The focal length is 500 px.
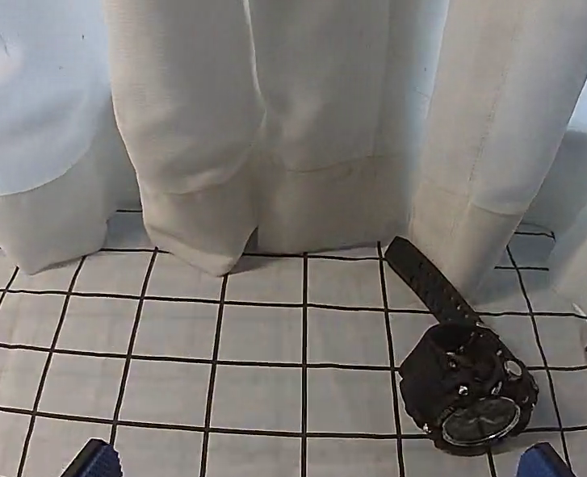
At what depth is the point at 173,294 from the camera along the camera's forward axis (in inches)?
10.83

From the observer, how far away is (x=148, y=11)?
0.180 meters

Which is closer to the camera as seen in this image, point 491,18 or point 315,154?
point 491,18

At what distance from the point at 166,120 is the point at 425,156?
0.130 meters

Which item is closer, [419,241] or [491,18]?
[491,18]

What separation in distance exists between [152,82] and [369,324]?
0.168 meters

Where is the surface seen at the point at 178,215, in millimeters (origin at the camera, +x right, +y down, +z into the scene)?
(-60, -13, 257)

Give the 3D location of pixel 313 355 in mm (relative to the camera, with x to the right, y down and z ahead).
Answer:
(10, 61, 252)

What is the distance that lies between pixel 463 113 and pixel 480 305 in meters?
0.122

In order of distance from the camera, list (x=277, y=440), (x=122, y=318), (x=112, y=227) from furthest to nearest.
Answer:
(x=112, y=227) > (x=122, y=318) > (x=277, y=440)

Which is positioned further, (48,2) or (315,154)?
(315,154)

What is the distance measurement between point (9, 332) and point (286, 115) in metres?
0.195

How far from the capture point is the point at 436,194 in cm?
25.4

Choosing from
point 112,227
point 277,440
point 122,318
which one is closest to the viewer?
point 277,440

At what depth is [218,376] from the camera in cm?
24.0

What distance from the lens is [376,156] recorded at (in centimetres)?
25.8

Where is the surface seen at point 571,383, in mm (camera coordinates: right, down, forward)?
(159, 79, 242)

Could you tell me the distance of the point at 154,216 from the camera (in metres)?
0.265

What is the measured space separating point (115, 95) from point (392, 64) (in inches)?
5.07

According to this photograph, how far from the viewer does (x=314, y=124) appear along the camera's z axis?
233mm

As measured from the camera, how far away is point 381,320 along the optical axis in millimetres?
269

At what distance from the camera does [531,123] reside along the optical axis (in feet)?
0.650

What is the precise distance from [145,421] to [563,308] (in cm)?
25.5
